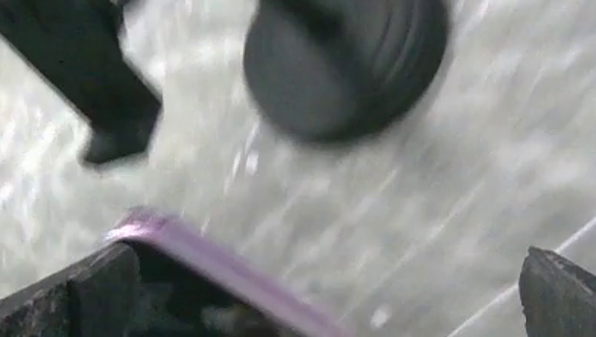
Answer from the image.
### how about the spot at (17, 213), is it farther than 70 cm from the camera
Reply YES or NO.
NO

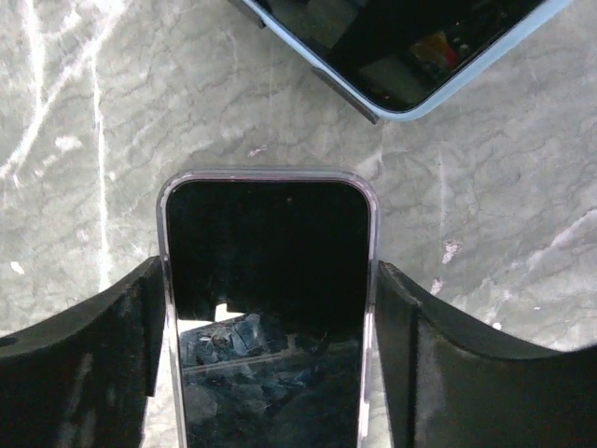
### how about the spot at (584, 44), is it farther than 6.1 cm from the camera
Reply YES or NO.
YES

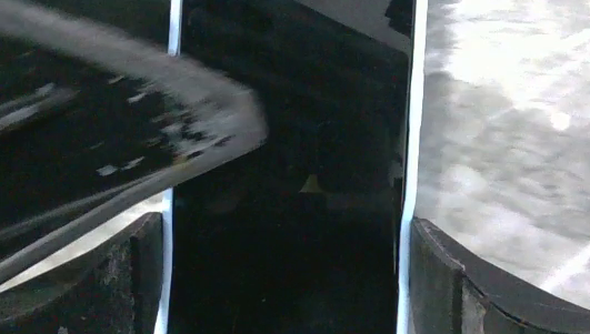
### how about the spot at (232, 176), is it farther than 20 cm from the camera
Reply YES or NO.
NO

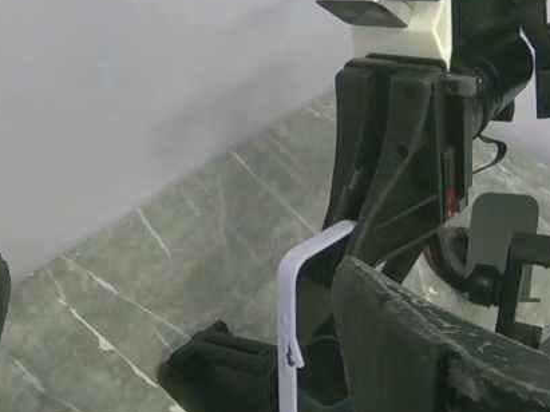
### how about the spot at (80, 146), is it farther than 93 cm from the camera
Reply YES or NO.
NO

